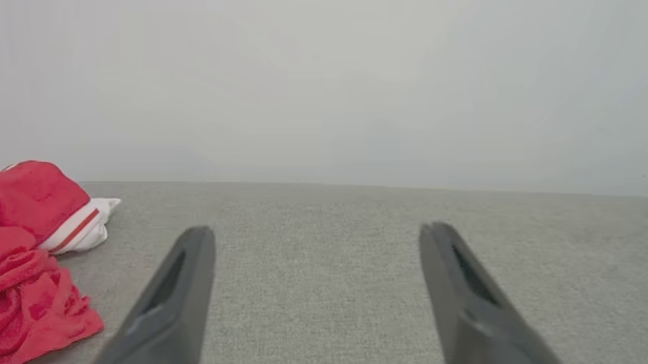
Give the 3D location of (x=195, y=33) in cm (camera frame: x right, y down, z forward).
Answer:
(-14.8, -17.0, 58.2)

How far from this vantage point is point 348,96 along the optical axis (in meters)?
0.63

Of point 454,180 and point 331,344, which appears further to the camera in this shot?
point 454,180

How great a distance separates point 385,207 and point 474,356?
1.179 feet

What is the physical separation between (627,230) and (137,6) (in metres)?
0.53

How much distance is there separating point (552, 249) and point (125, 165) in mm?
503

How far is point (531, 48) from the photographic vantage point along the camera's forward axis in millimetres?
627

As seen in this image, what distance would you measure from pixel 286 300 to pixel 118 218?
17.8 centimetres

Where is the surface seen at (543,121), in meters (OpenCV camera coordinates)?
(0.286, -0.079, 0.675)

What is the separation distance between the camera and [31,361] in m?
0.28

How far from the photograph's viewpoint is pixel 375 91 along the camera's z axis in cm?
63.4

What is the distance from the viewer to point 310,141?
2.154 feet

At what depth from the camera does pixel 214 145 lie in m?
0.65

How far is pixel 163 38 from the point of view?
581mm

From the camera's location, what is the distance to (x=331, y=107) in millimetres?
638

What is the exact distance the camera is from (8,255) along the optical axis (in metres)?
0.30

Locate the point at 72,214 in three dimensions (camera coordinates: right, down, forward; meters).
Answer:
(-0.176, 0.023, 0.358)

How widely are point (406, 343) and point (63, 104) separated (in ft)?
1.67

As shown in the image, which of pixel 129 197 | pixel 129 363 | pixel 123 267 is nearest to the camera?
pixel 129 363

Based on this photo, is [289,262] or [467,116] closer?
[289,262]

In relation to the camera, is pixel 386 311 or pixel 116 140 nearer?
pixel 386 311

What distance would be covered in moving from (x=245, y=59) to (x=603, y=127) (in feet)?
1.57

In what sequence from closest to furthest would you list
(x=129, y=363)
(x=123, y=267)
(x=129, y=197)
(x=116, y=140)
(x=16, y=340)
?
(x=129, y=363) < (x=16, y=340) < (x=123, y=267) < (x=129, y=197) < (x=116, y=140)
